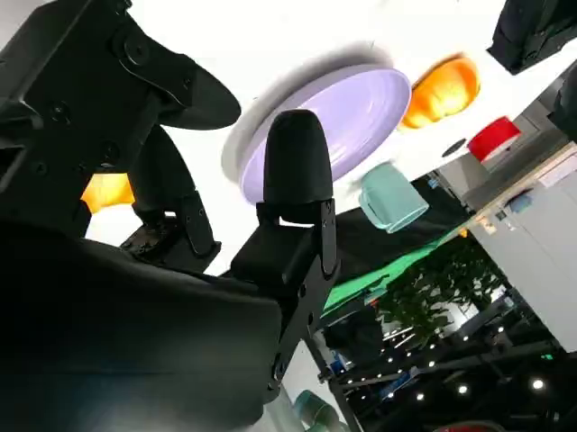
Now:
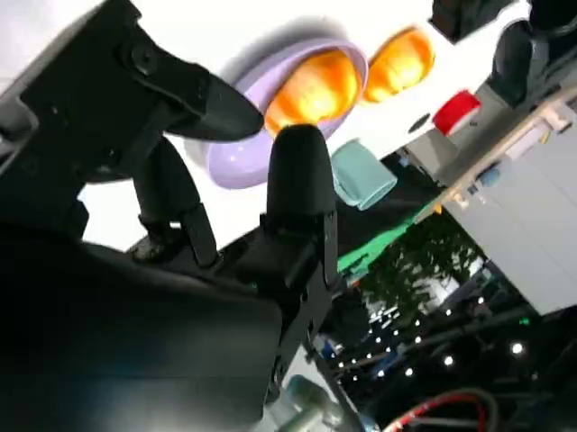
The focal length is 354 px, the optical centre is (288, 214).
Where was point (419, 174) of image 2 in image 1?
[448, 196]
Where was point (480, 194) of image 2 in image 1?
[508, 220]
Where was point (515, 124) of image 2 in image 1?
[551, 151]
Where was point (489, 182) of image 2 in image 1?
[519, 208]
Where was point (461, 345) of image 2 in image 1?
[477, 374]
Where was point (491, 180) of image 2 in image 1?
[521, 206]
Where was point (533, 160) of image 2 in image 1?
[568, 190]
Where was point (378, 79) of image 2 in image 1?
[419, 105]
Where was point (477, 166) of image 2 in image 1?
[507, 192]
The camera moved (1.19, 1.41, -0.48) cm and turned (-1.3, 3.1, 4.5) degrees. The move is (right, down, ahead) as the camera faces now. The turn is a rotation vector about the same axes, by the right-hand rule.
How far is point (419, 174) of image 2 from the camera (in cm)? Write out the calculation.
In image 1: (448, 196)
Lens distortion: small
With the camera's turn undone = (448, 196) rotated by (1.3, -3.1, -4.5) degrees = (424, 177)
Parallax in x = 424 - 419 = 5 px, too small to triangulate
Estimated depth: about 121.5 cm
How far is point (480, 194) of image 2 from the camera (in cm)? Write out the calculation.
In image 1: (508, 220)
Lens distortion: small
With the camera's turn undone = (508, 220) rotated by (1.3, -3.1, -4.5) degrees = (482, 196)
Parallax in x = 482 - 480 = 2 px, too small to triangulate
Estimated depth: about 223.2 cm
